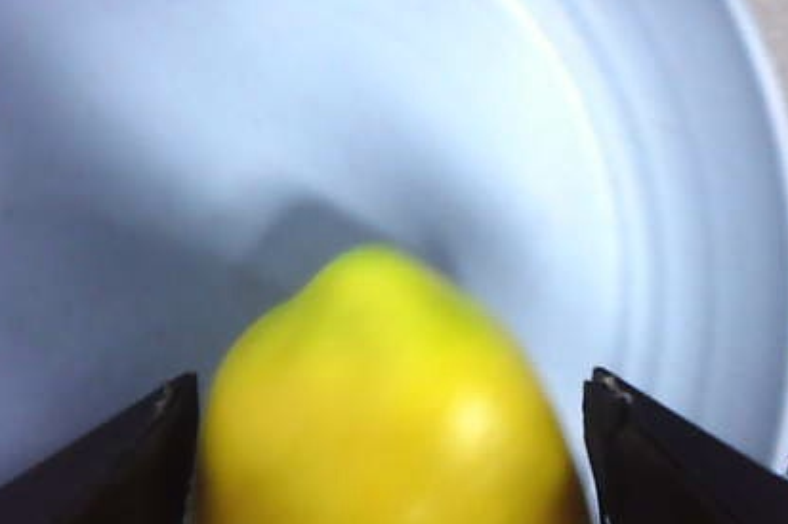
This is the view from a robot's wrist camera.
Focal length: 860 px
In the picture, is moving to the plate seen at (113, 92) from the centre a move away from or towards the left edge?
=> towards
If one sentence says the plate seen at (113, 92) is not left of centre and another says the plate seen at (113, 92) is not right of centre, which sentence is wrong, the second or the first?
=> the first
